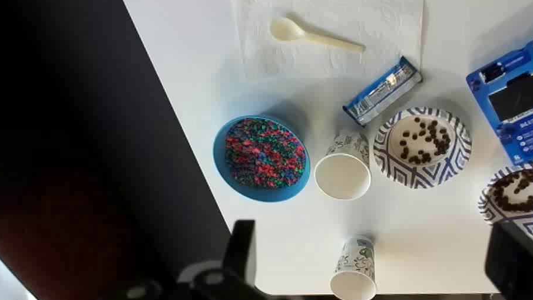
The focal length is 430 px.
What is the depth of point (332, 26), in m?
0.64
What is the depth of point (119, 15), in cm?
105.6
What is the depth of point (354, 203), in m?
0.83
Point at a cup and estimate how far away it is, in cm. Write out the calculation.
Location: (353, 280)
Endpoints: (334, 271), (374, 268)
Size in pixels = sqrt((374 - 334)^2 + (271 - 268)^2) = 40 px
Actual size: about 7.5 cm
Distance = focal length * actual size / size in pixels = 430 * 7.5 / 40 = 80.6 cm
